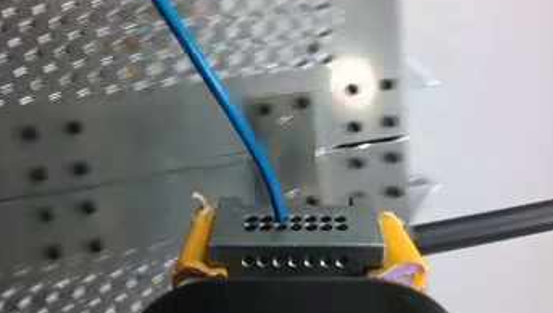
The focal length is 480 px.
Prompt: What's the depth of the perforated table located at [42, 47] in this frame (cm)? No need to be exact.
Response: Somewhere near 35cm.

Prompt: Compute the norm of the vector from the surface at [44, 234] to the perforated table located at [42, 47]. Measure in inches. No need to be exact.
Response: 5in or so.

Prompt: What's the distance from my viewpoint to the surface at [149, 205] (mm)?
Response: About 379mm from the camera.

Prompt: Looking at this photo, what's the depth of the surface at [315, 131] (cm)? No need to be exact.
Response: Roughly 38cm from the viewpoint.

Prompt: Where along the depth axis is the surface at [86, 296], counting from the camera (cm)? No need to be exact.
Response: About 38cm.

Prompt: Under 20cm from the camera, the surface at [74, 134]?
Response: no

